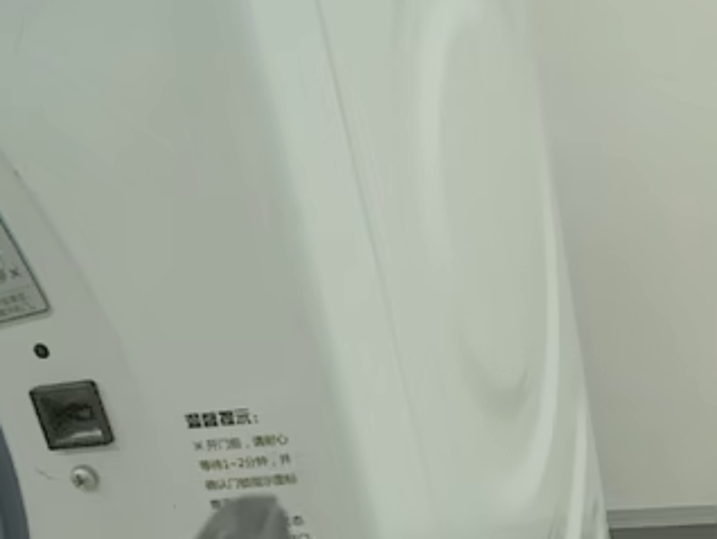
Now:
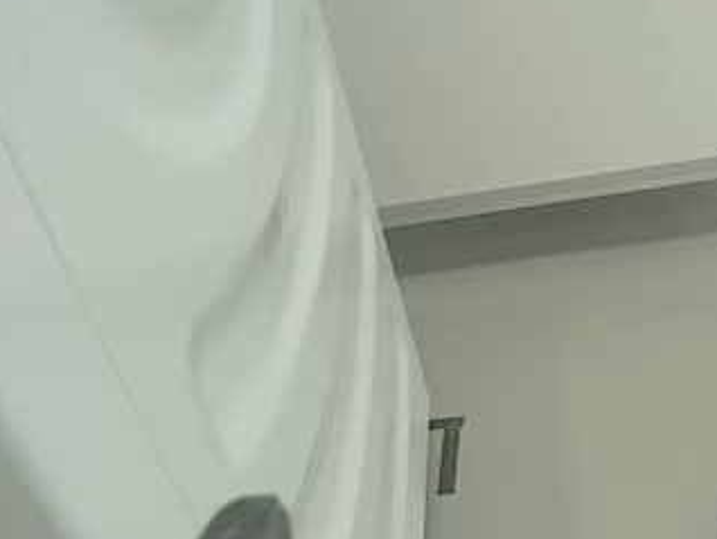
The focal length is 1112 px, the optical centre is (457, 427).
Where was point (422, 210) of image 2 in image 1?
[644, 516]
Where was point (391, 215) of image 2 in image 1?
[616, 518]
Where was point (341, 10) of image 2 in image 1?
[583, 348]
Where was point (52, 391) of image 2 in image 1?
out of view
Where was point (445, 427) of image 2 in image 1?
out of view
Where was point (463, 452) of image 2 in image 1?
out of view
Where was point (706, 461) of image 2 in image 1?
out of view
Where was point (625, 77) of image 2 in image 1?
out of view
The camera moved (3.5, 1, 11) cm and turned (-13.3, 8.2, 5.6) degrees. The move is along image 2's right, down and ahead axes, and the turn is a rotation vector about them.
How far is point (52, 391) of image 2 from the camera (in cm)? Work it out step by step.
Same point in image 1: out of view, so can't triangulate
Depth by eye ≈ 23.3 cm
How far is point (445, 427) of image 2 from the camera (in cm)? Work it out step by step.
Same point in image 1: out of view, so can't triangulate
Depth by eye ≈ 72.9 cm
